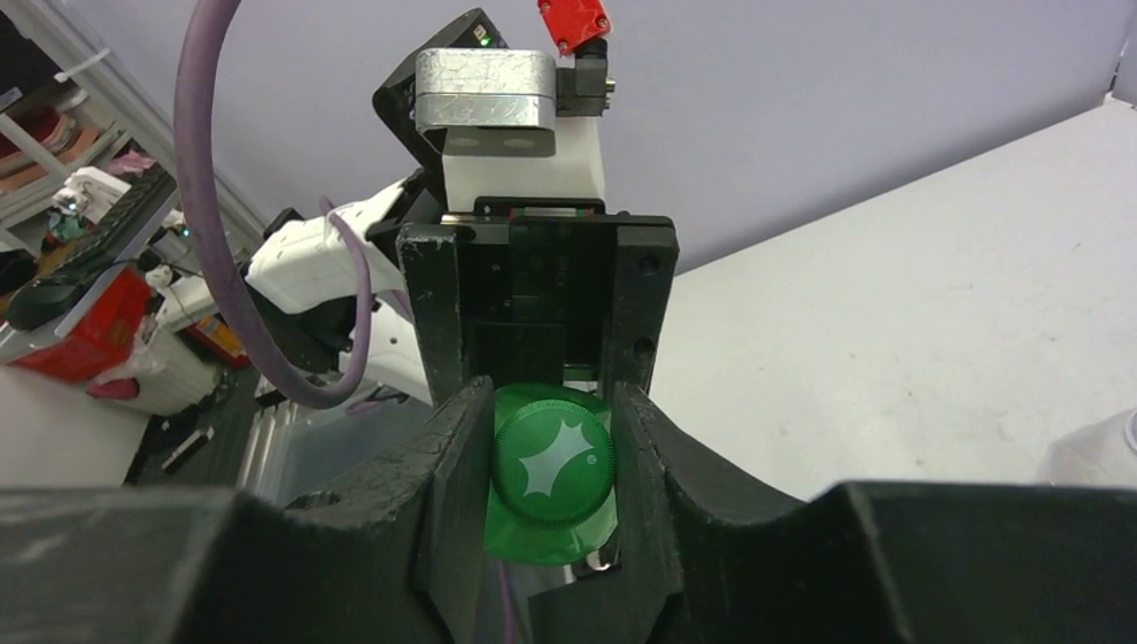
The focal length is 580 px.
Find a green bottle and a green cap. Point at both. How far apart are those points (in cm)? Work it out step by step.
Green bottle: pixel (550, 515), depth ≈ 13.1 cm
Green cap: pixel (554, 452), depth ≈ 13.3 cm
Difference in the image plane ≈ 1.4 cm
Depth difference = 13.3 - 13.1 = 0.2 cm
Total distance = √(difference in the image plane² + depth difference²) = √(1.4² + 0.2²) = 1.4 cm
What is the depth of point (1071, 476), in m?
0.35
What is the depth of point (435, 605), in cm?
8.1
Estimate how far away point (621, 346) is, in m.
0.22
